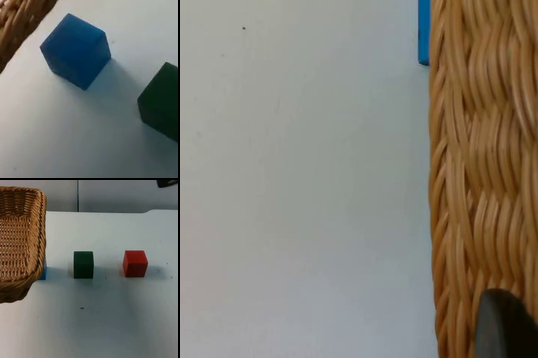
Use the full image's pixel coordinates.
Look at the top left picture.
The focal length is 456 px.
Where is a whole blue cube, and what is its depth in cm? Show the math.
Position in the image: (76, 50)
Edge pixels: (52, 31), (101, 70)
Span in pixels = √((101 - 52)² + (70 - 31)²) = 63 px
Real span ≈ 6.5 cm
Distance = focal length · real span / span in pixels = 456 · 6.5 / 63 = 47.0 cm
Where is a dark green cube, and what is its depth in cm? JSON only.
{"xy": [173, 102], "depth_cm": 40.3}
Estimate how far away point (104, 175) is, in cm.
43.7
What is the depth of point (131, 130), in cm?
45.5
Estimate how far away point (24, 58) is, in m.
0.511
